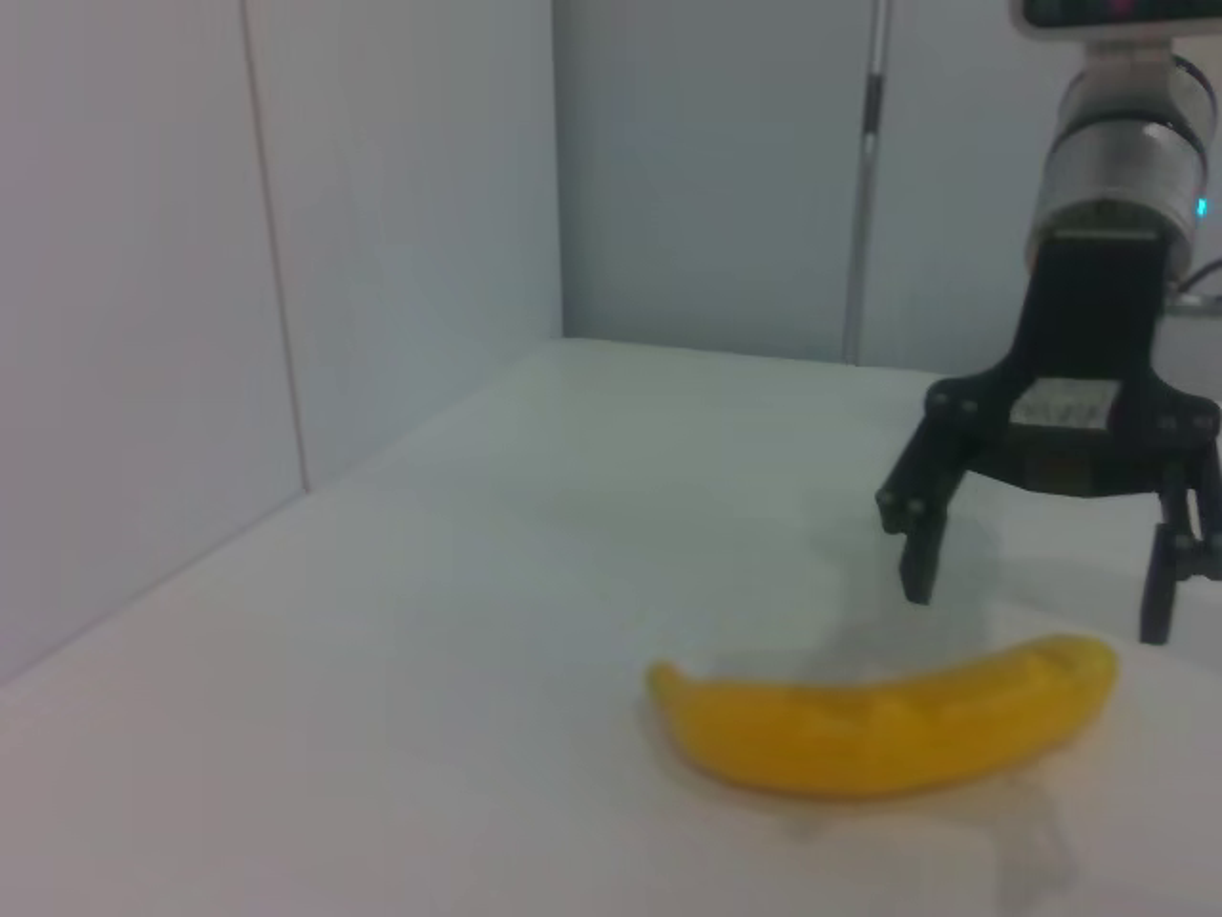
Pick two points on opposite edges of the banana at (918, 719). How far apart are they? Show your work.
True span ≈ 16.7 cm
Endpoints: (672, 736), (1101, 707)
Span in pixels = sqrt((1101 - 672)^2 + (736 - 707)^2) = 430 px
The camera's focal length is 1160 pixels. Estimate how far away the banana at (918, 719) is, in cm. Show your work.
Depth = focal length * true span / span in pixels = 1160 * 16.7 / 430 = 45.1 cm
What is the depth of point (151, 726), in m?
0.469
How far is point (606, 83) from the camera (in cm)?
94.6
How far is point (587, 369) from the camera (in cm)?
91.6
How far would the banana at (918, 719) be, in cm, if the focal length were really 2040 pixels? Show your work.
Depth = focal length * true span / span in pixels = 2040 * 16.7 / 430 = 79.2 cm
